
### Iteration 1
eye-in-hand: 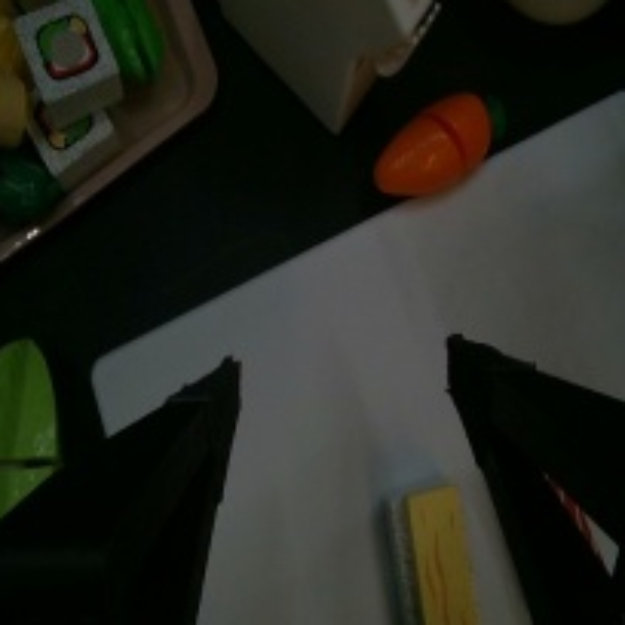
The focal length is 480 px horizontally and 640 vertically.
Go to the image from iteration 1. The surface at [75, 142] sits 25.1cm from the camera.

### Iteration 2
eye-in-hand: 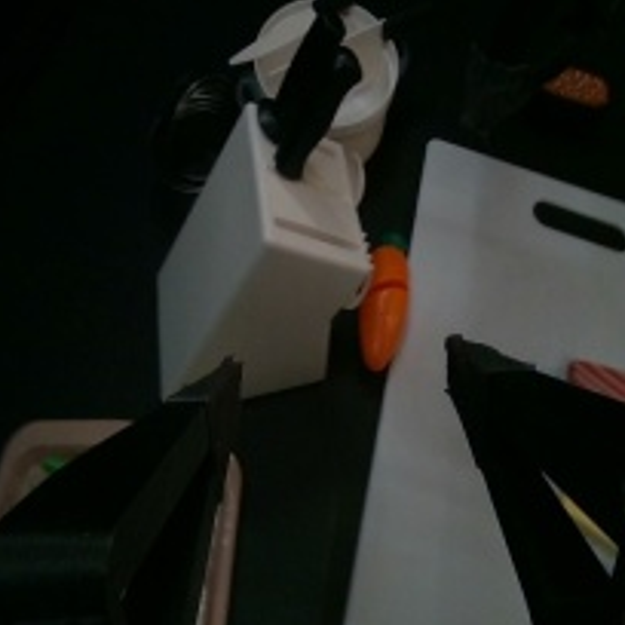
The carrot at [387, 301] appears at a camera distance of 33.3cm.
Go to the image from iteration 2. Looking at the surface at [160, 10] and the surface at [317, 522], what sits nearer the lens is the surface at [317, 522].

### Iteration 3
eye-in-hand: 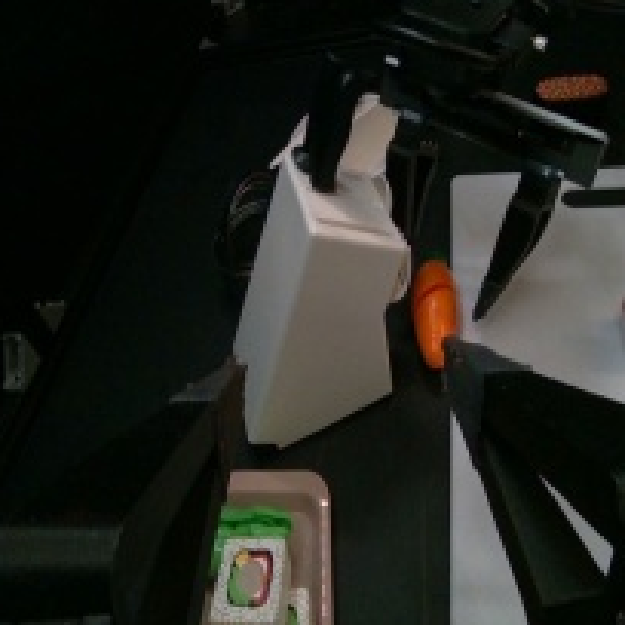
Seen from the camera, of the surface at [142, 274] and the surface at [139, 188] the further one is the surface at [139, 188].
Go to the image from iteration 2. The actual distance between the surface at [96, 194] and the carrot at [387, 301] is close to 24.0cm.
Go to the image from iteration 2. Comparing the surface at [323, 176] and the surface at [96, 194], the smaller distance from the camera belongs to the surface at [323, 176].
